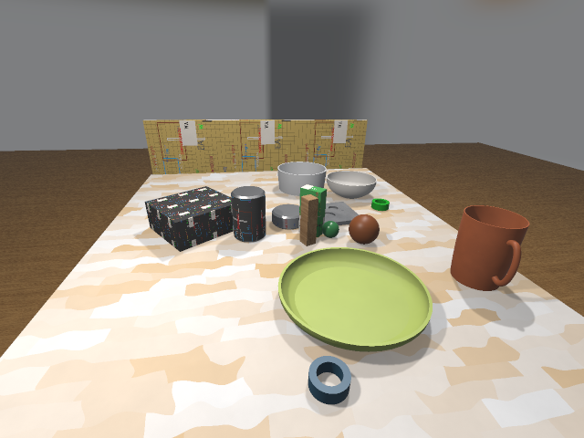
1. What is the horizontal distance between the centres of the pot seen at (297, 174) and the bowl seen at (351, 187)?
6.4in
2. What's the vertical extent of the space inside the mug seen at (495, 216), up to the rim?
4.9in
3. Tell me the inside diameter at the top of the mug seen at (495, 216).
3.6in
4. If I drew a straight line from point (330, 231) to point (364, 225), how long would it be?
3.1in
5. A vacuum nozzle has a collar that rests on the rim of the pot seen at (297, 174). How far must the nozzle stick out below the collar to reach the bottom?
2.6in
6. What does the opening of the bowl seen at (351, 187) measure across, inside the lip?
5.9in
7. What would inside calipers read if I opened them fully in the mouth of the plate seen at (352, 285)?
9.1in
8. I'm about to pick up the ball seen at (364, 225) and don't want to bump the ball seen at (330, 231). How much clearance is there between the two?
0.9in
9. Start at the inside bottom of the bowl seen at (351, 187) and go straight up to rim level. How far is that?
2.2in
